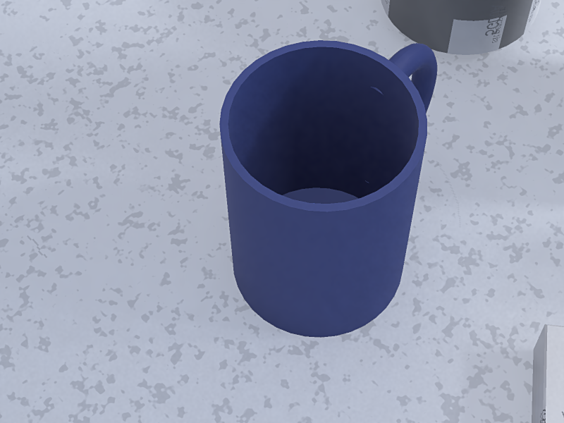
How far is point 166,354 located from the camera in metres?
0.460

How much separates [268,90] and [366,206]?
70 millimetres

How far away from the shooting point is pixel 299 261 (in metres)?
0.409

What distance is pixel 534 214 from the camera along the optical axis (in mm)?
492

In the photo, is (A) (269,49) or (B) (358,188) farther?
(A) (269,49)

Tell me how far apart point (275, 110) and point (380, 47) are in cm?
11.9

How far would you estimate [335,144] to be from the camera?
0.464 m

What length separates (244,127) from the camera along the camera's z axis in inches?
16.76

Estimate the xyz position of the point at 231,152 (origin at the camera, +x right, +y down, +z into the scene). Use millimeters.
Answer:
(-17, -20, 388)

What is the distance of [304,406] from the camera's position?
449 millimetres

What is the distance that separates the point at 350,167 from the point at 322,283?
7.1 cm

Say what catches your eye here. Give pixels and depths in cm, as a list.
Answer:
- mug (324,154): 47.1 cm

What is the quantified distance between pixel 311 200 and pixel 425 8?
0.102 meters

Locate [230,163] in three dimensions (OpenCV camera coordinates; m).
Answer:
(-0.017, -0.016, 0.386)

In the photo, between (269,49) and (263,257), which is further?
(269,49)

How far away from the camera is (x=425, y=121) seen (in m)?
0.394

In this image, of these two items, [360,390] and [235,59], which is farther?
[235,59]

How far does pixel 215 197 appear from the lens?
49.7 cm
